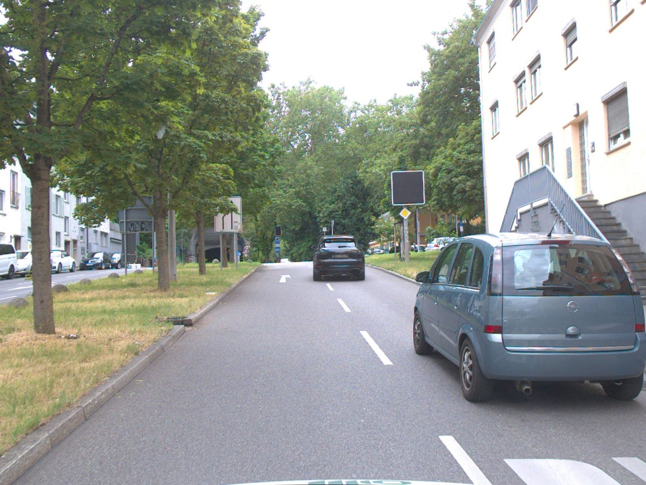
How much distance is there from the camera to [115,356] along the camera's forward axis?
777 cm

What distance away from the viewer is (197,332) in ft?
36.0

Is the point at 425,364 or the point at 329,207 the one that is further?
the point at 329,207

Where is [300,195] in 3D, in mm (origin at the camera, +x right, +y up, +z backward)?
(-2633, 5235, -75801)

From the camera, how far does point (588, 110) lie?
17527 mm

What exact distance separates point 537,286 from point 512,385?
0.89m

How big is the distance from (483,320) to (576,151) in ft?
47.0

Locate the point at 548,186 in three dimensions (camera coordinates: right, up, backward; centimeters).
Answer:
(593, 140, -1711)

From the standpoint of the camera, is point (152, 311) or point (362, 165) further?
point (362, 165)

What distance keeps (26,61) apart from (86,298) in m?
7.93

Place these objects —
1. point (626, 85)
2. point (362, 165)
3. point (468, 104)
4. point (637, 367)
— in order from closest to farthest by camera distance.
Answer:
point (637, 367), point (626, 85), point (468, 104), point (362, 165)

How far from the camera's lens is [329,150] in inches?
2930

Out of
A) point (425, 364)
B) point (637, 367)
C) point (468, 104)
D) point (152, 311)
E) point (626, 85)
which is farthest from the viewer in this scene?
point (468, 104)

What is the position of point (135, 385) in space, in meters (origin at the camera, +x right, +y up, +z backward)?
(-2.00, -1.45, -6.97)

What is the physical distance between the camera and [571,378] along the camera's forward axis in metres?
5.37

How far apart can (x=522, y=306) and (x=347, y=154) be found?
6921 centimetres

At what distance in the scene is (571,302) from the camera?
5.41m

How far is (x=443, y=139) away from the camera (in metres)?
37.5

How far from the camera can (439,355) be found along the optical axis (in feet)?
27.2

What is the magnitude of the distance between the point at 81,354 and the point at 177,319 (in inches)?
152

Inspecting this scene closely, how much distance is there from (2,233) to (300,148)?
38.0 metres

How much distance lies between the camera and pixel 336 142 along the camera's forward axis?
248 ft
